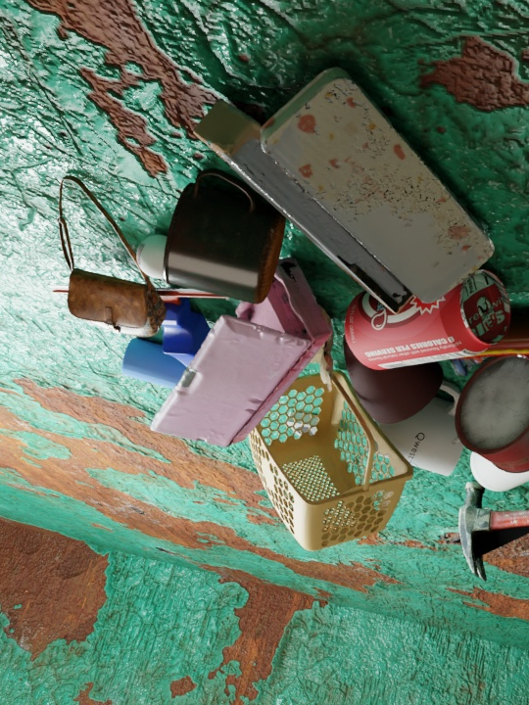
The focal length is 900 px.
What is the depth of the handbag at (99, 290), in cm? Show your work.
Opposite edges: (60, 181), (151, 336)
Actual size ≈ 17.0 cm
Apparent size = sqrt((151 - 60)^2 + (336 - 181)^2) = 180 px
Depth = focal length * actual size / apparent size = 900 * 17.0 / 180 = 85.0 cm
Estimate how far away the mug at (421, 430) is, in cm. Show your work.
Opposite edges: (443, 384), (443, 475)
Actual size ≈ 10.4 cm
Apparent size = 475 - 384 = 91 px
Depth = focal length * actual size / apparent size = 900 * 10.4 / 91 = 102.9 cm
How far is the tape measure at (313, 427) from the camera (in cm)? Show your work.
Opposite edges: (285, 423), (338, 422)
Actual size ≈ 7.3 cm
Apparent size = sqrt((338 - 285)^2 + (423 - 422)^2) = 53 px
Depth = focal length * actual size / apparent size = 900 * 7.3 / 53 = 124.0 cm
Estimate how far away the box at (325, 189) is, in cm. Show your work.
Opposite edges: (217, 102), (432, 302)
Actual size ≈ 21.6 cm
Apparent size = sqrt((432 - 217)^2 + (302 - 102)^2) = 294 px
Depth = focal length * actual size / apparent size = 900 * 21.6 / 294 = 66.1 cm
